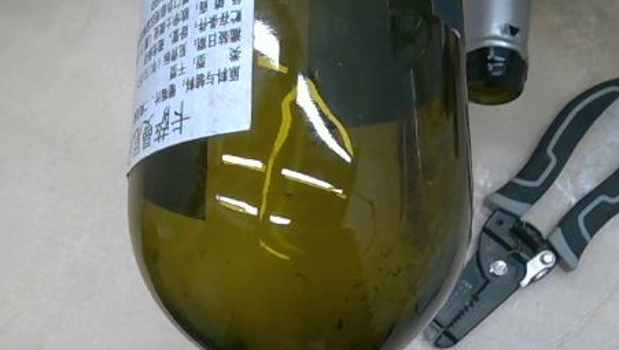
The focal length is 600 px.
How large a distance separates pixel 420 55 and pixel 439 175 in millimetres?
23

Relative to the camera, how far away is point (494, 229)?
0.302 meters

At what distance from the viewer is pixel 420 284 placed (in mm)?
112

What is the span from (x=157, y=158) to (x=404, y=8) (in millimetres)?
53

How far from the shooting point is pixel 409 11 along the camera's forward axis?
113 millimetres

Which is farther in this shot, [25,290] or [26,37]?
[26,37]

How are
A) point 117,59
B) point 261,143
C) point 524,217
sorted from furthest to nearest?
1. point 117,59
2. point 524,217
3. point 261,143

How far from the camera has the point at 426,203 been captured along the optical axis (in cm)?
11.1

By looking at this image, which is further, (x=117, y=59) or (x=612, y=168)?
(x=117, y=59)

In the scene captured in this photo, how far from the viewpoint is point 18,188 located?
0.347 m

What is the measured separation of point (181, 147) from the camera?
10.6cm

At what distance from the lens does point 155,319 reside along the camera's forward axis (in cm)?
31.3

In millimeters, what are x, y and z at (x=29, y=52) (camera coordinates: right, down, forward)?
(-174, -75, 376)

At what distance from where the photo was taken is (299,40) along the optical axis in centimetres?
10.6

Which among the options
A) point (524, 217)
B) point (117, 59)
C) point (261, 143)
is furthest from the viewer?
point (117, 59)

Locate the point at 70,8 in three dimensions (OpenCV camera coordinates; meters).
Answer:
(-0.150, -0.103, 0.383)

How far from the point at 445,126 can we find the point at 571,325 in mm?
218

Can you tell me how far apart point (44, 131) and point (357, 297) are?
0.306 meters

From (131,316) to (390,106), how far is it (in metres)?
0.251

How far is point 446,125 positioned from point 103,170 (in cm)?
27.0

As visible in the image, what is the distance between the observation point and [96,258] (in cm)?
32.8

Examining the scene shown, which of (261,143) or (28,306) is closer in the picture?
(261,143)

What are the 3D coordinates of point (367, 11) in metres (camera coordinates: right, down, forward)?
(0.010, -0.029, 0.109)
